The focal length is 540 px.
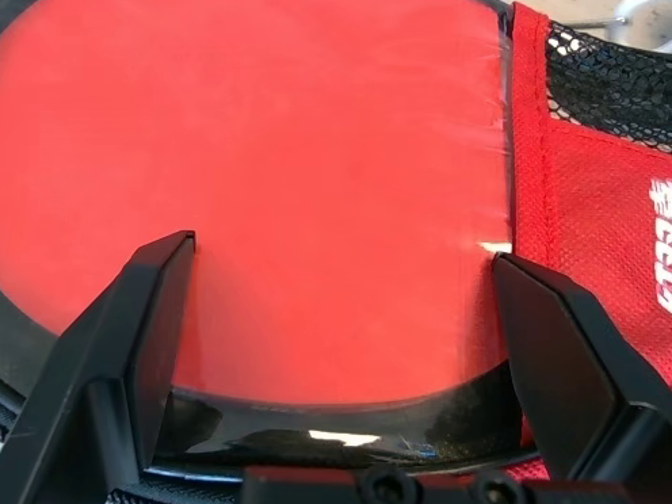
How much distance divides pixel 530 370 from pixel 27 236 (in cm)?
11.5

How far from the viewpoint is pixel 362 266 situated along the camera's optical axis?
0.134 m

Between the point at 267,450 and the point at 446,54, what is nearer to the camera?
the point at 267,450

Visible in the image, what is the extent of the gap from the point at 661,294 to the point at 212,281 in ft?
0.410

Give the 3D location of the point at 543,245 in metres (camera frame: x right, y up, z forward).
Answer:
(0.055, 0.002, 0.145)

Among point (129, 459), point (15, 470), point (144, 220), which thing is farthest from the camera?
point (144, 220)

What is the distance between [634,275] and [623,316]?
0.56 inches

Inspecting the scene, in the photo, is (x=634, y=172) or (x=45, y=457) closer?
(x=45, y=457)

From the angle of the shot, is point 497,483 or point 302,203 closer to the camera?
point 497,483

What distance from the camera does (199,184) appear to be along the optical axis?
0.135m

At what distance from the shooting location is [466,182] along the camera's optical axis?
0.150 metres

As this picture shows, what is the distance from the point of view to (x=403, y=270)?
136 mm

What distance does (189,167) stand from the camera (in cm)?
13.6

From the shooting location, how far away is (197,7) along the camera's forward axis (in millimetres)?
159

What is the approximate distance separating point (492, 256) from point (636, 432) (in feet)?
0.214

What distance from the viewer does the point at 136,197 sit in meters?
0.130

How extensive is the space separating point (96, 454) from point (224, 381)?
3.9cm

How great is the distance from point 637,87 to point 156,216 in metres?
0.160

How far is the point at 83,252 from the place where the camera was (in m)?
0.122

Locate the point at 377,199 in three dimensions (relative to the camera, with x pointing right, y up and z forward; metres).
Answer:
(0.011, 0.014, 0.143)

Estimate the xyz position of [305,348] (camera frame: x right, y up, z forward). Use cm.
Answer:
(-0.7, -2.2, 12.3)

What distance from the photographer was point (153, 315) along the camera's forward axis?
0.090 m

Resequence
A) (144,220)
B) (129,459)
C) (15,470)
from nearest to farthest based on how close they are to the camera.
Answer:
(15,470), (129,459), (144,220)
